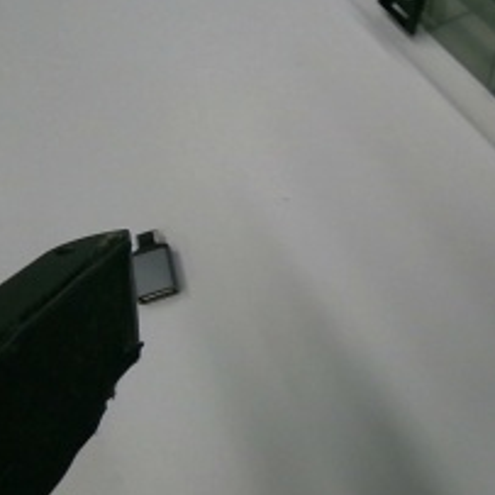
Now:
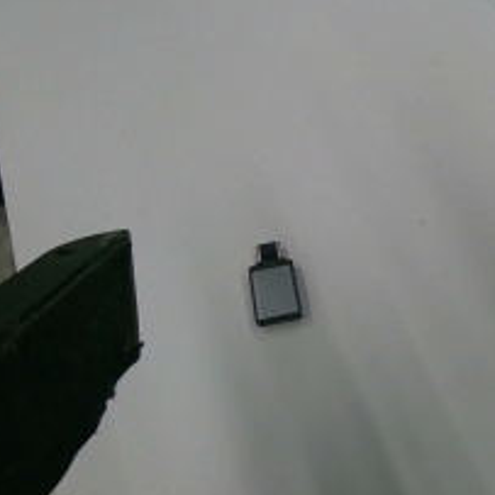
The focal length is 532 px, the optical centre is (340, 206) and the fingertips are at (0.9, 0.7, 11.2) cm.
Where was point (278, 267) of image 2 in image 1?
[155, 251]
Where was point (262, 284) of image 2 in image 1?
[141, 266]
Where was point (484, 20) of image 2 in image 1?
[339, 23]
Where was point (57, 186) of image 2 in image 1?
out of view
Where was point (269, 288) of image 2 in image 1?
[148, 269]
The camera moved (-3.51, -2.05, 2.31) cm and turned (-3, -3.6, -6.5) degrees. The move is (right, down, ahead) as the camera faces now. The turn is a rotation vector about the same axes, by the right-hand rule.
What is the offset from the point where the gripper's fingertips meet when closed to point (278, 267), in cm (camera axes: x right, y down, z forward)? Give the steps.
Match in image 1: (155, 251)
Lens distortion: small
With the camera's turn undone = (155, 251) rotated by (3, 3.6, 6.5) degrees = (190, 204)
Shift in x = 190 - 278 = -88 px
Pixels from centre = 190 - 340 = -150 px
Depth = (focal length * move right - pixels from centre * move ahead) / shift = (532 * (-3.51) - (-150) * 2.31) / (-88) = (-1867.32 - (-346.5)) / (-88) = -1520.82 / (-88) = 17.3 cm
Right of the camera = (x - centre x) * depth / focal length = (278 - 340) * 17.3 / 532 = -2.0 cm
Down from the camera = (y - centre y) * depth / focal length = (267 - 206) * 17.3 / 532 = 2.0 cm
Offset = (right, down, depth) - fingertips = (-2.0, 2.0, 17.3) - (0.9, 0.7, 11.2) = (-2.9, 1.3, 6.1) cm
If I closed now, would that point be between the fingertips? no
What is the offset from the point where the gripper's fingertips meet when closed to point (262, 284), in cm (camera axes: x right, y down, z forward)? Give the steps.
Match in image 1: (141, 266)
Lens distortion: small
With the camera's turn undone = (141, 266) rotated by (3, 3.6, 6.5) degrees = (175, 217)
Shift in x = 175 - 262 = -87 px
Pixels from centre = 175 - 340 = -165 px
Depth = (focal length * move right - pixels from centre * move ahead) / shift = (532 * (-3.51) - (-165) * 2.31) / (-87) = (-1867.32 - (-381.15)) / (-87) = -1486.17 / (-87) = 17.1 cm
Right of the camera = (x - centre x) * depth / focal length = (262 - 340) * 17.1 / 532 = -2.5 cm
Down from the camera = (y - centre y) * depth / focal length = (284 - 206) * 17.1 / 532 = 2.5 cm
Offset = (right, down, depth) - fingertips = (-2.5, 2.5, 17.1) - (0.9, 0.7, 11.2) = (-3.4, 1.8, 5.9) cm
If I closed now, would that point be between the fingertips? no
